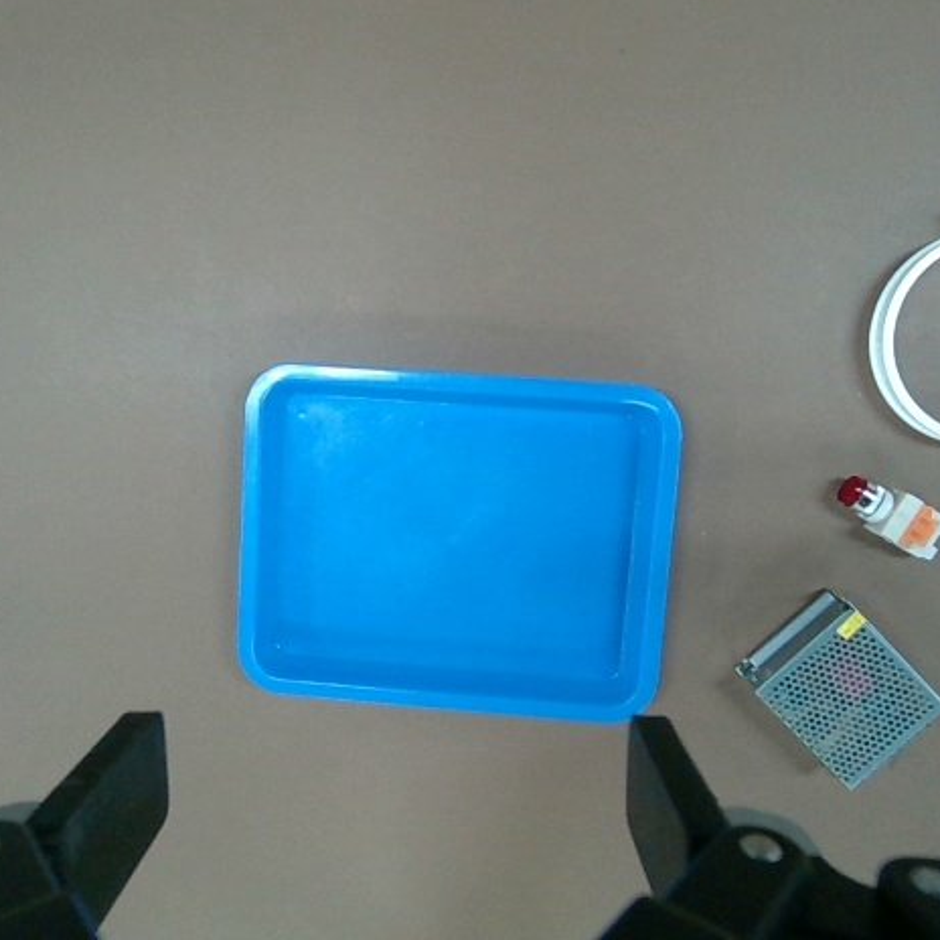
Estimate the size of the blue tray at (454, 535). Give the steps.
Physical size ≈ 33.4 cm
Edge pixels: (242, 528), (668, 557)
Size in the image = sqrt((668 - 242)^2 + (557 - 528)^2) = 427 px
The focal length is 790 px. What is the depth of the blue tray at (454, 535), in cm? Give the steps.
Depth = focal length * physical size / size in the image = 790 * 33.4 / 427 = 61.8 cm
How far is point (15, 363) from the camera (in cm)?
64.7
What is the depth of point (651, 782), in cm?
13.2
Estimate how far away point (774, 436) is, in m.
0.617
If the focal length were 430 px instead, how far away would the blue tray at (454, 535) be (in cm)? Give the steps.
Depth = focal length * physical size / size in the image = 430 * 33.4 / 427 = 33.6 cm
